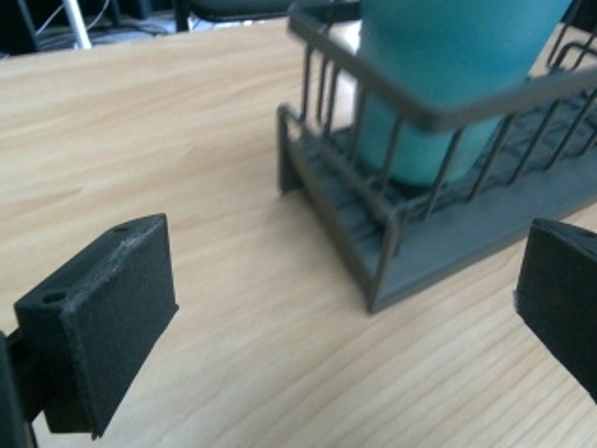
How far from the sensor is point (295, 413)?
154mm

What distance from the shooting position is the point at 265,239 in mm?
214

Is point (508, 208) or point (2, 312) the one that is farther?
point (508, 208)

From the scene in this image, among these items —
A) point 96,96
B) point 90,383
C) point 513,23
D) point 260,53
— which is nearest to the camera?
point 90,383

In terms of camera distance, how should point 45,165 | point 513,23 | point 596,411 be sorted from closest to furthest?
point 513,23, point 596,411, point 45,165

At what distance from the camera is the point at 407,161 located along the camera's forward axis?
167 millimetres

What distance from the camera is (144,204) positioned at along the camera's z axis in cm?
22.8

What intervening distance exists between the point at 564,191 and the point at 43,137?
0.326 meters

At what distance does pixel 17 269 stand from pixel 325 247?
14.8cm

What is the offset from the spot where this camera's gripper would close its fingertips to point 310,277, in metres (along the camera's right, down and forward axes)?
(-0.006, 0.018, 0.085)

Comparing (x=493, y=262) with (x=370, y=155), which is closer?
(x=370, y=155)

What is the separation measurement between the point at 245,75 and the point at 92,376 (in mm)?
318

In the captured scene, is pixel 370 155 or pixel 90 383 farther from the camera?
pixel 370 155

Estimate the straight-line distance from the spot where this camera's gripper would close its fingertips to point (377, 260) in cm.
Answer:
7.1

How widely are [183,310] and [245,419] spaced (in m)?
0.056

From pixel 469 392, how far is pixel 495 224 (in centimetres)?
8.9

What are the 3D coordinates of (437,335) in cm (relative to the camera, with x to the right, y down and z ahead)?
(6.3, 5.0, 18.0)

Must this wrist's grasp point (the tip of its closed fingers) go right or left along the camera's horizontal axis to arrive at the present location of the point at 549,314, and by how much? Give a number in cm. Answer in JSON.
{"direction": "right", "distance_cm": 4.1}

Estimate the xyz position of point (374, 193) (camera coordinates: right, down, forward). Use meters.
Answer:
(0.029, -0.012, 0.157)

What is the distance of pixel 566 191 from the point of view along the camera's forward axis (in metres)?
0.231

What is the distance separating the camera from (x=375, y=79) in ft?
0.421

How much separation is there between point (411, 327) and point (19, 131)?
276 mm

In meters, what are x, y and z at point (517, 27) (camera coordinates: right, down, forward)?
(0.069, -0.062, 0.124)

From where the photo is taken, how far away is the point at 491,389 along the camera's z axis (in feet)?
0.538

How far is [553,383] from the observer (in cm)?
16.7

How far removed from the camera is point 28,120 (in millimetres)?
281

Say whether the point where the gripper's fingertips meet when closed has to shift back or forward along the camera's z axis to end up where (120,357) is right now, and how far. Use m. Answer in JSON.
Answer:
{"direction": "back", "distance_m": 0.038}
